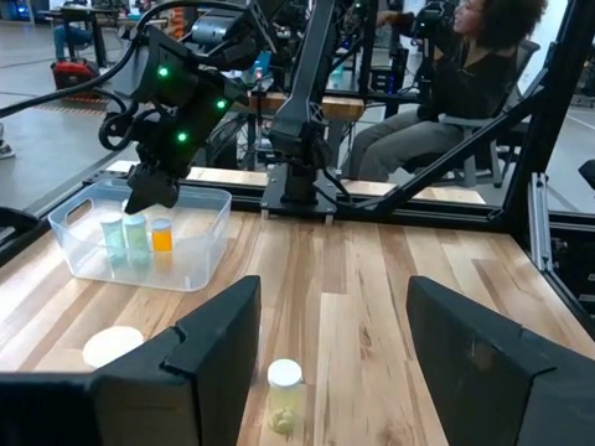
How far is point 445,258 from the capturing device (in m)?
0.610

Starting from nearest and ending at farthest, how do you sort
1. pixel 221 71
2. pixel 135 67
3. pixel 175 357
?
pixel 175 357, pixel 135 67, pixel 221 71

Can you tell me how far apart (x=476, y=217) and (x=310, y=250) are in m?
0.314

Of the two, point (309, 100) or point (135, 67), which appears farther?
point (309, 100)

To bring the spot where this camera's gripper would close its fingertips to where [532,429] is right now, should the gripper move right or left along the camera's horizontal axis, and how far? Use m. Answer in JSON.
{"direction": "right", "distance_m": 0.023}

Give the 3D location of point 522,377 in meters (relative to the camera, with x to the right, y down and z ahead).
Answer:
(0.035, 0.024, 0.061)

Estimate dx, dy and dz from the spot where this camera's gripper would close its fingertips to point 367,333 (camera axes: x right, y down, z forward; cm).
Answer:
(6.8, 10.7, 34.7)

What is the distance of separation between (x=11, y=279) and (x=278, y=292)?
1.097 feet

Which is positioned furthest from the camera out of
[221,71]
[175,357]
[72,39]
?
[72,39]

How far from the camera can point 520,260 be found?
24.23 inches

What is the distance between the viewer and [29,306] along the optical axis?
1.523 feet

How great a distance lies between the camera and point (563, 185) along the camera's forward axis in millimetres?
3038

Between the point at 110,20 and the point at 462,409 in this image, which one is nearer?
the point at 462,409

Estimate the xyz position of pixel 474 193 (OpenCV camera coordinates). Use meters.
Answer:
(0.366, -0.060, 0.822)

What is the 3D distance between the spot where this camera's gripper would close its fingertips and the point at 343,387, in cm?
31.7

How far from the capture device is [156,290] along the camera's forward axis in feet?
1.662

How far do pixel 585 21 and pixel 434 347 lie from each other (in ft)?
2.113

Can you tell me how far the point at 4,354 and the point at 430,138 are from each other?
1499 mm

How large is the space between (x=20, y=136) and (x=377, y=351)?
401.7cm

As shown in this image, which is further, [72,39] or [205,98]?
[72,39]

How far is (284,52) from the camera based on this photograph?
0.473m

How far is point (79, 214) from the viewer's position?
0.561 metres

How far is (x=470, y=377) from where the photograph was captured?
0.075 metres

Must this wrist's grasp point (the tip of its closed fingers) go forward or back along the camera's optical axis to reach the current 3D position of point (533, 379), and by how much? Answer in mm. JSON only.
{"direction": "back", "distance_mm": 51}

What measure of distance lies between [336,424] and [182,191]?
1.565ft

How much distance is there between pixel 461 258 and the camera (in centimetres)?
61.3

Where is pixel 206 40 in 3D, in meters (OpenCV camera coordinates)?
(-0.099, -0.198, 0.437)
